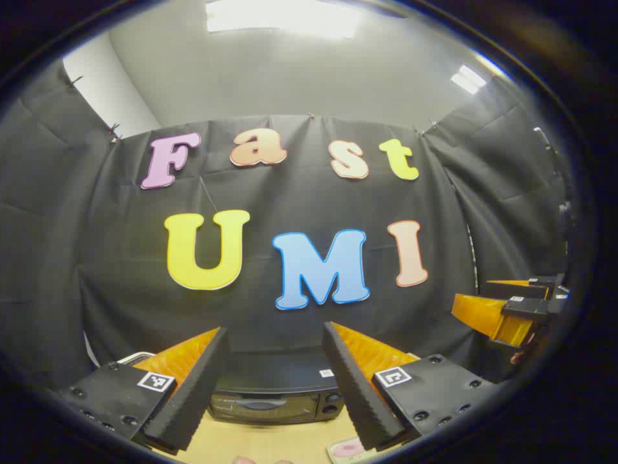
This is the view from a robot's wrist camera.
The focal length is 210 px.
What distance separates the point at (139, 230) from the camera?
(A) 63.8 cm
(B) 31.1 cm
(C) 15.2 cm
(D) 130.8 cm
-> (A)
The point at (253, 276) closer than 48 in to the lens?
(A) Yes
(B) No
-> (A)
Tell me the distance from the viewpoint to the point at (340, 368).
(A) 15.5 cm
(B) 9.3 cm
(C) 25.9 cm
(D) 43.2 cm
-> (B)
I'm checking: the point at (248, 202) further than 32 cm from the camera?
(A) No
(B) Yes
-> (B)
